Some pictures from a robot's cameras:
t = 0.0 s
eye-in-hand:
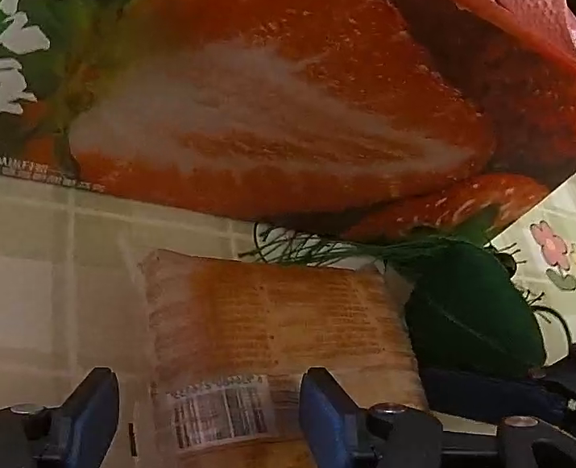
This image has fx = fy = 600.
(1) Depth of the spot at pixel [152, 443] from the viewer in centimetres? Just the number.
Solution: 16.2
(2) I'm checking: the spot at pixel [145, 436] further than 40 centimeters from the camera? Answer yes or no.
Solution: No
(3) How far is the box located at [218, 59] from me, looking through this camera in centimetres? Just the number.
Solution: 16.8
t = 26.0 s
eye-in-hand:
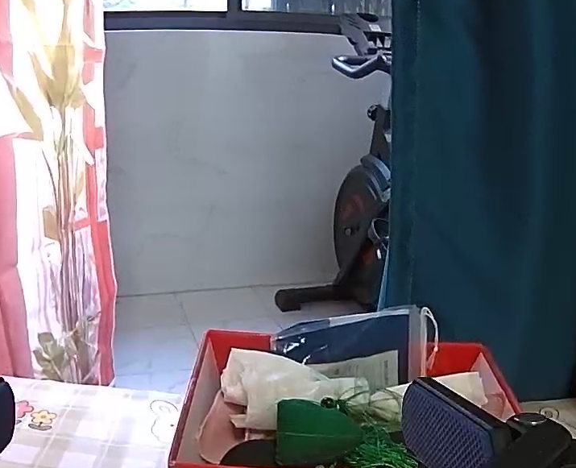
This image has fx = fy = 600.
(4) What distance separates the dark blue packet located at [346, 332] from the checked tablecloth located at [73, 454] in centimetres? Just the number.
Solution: 31.7
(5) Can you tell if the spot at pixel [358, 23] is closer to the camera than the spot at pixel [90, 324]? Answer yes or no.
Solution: No
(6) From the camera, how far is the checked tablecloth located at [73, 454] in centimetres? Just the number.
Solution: 58.7
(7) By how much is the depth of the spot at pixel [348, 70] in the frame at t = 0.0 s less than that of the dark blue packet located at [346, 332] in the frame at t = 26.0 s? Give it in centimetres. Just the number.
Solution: 41.1
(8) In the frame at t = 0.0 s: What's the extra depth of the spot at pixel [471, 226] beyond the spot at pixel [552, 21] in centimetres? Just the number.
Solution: 5.2
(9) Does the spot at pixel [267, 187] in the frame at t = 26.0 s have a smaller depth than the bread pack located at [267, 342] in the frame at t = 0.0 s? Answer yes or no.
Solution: No
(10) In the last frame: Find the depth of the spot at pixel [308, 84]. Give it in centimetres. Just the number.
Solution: 218.1
